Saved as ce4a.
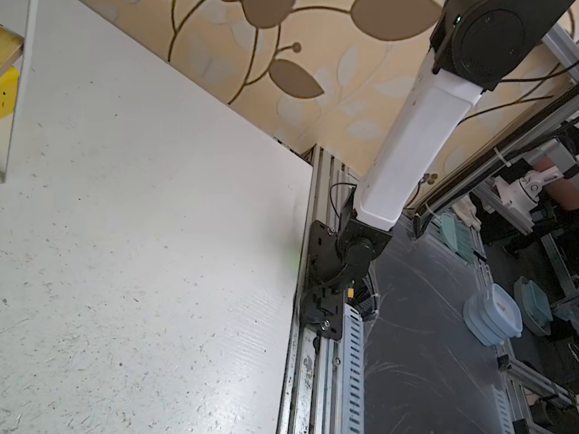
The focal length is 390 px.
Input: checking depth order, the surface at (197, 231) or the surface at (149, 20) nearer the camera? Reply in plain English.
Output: When the surface at (197, 231) and the surface at (149, 20) are compared by distance to the camera, the closer is the surface at (197, 231).
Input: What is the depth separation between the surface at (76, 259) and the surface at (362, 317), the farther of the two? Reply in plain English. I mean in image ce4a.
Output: The offset in depth of the surface at (362, 317) relative to the surface at (76, 259) is 197 millimetres.
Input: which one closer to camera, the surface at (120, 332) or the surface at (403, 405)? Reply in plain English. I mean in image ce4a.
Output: Measured from the camera, the closer of the surface at (120, 332) and the surface at (403, 405) is the surface at (120, 332).
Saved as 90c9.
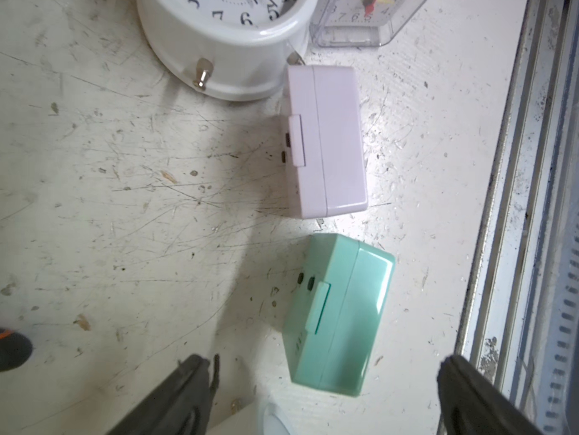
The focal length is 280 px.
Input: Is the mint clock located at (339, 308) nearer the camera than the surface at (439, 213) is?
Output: yes
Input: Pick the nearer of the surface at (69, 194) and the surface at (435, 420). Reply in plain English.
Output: The nearer to the camera, of the surface at (69, 194) and the surface at (435, 420), is the surface at (69, 194).
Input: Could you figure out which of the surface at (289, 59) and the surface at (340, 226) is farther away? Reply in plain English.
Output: Between the surface at (289, 59) and the surface at (340, 226), the object deeper in the scene is the surface at (340, 226).
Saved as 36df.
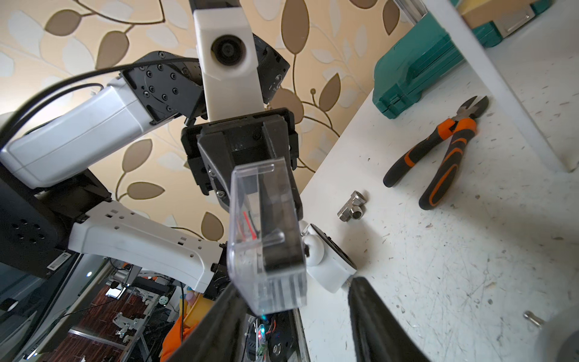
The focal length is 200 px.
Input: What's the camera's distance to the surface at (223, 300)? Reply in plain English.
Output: The distance from the camera to the surface at (223, 300) is 76 millimetres.
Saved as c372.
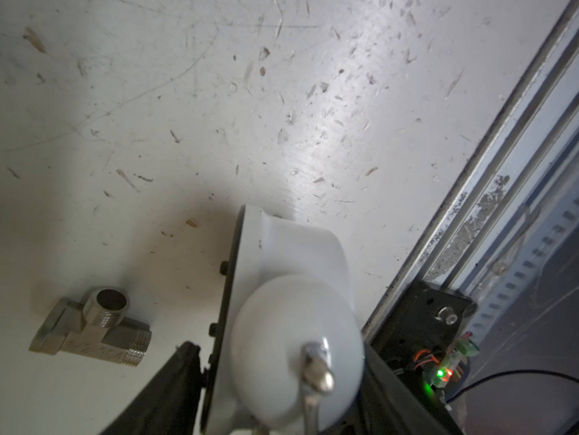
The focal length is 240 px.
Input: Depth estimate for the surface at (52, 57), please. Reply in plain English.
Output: In this image, the depth of the surface at (52, 57) is roughly 92 millimetres.
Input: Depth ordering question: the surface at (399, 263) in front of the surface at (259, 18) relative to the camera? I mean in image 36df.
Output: yes
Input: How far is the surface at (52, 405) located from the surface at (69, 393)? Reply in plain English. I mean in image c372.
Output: distance from the surface at (52, 405) to the surface at (69, 393) is roughly 16 millimetres
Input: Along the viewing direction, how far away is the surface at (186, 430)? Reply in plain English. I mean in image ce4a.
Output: The distance between the camera and the surface at (186, 430) comes out to 371 millimetres.
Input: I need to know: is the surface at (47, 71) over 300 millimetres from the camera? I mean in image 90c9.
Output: no
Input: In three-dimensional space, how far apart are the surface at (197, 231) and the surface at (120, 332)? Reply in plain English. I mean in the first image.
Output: The estimated distance from the surface at (120, 332) to the surface at (197, 231) is 163 millimetres.
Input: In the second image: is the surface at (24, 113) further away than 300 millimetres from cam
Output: no
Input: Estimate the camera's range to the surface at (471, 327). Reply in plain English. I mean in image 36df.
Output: From where the picture was taken, the surface at (471, 327) is about 159 millimetres away.
